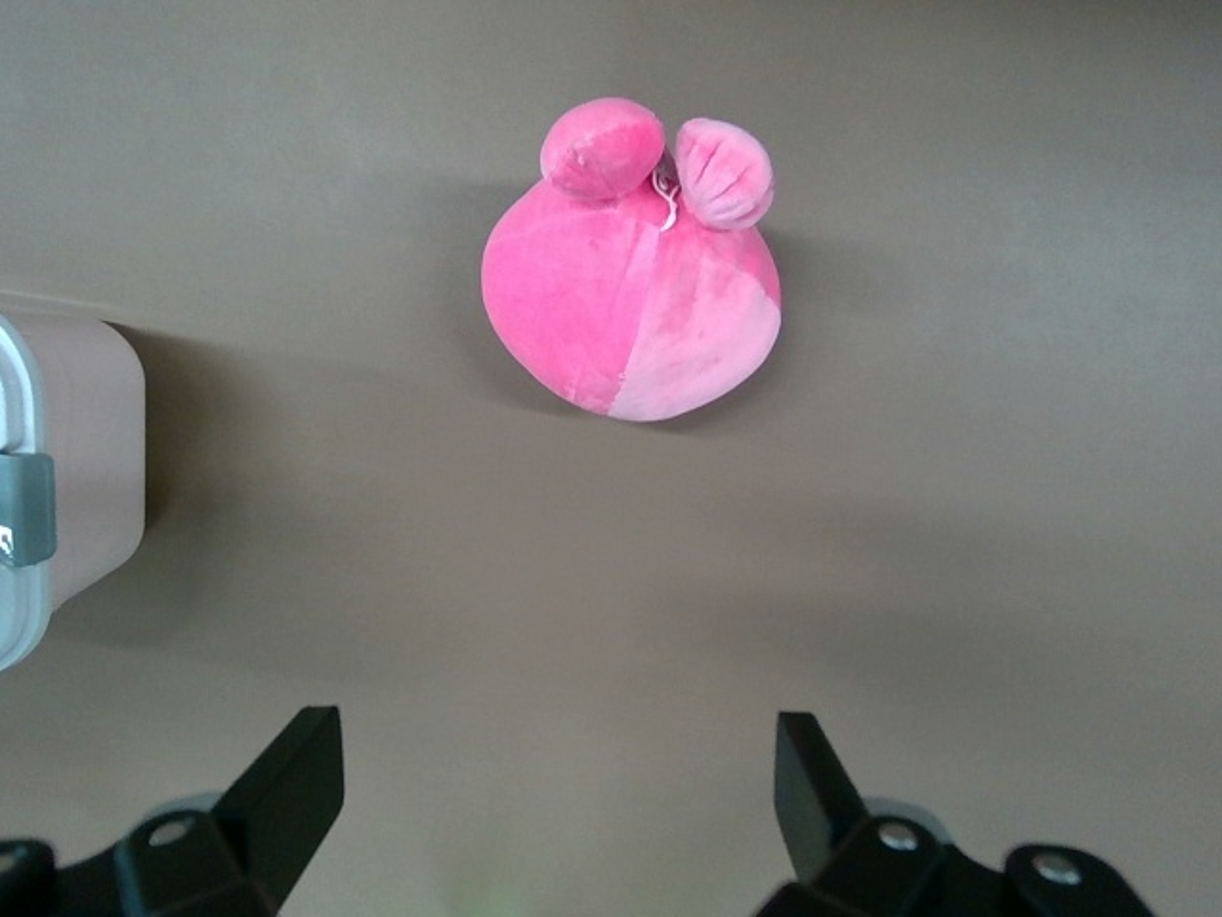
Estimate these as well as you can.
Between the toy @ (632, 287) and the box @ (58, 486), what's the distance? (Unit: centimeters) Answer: About 36.0 cm
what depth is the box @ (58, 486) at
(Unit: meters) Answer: About 0.436 m
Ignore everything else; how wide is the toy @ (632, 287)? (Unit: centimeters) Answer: About 17.7 cm
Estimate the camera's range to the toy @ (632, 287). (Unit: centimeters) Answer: About 38.5 cm
